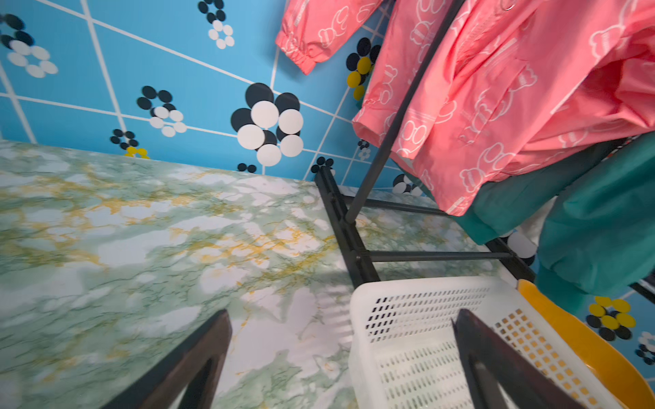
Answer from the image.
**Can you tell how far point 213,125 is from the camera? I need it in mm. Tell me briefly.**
About 450 millimetres.

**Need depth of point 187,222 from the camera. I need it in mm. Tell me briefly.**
360 millimetres or so.

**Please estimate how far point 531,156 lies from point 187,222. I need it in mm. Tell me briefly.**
About 509 millimetres.

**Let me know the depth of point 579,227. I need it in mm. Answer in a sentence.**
Point 579,227 sits about 316 millimetres away.

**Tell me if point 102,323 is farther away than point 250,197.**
no

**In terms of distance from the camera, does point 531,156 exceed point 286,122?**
no

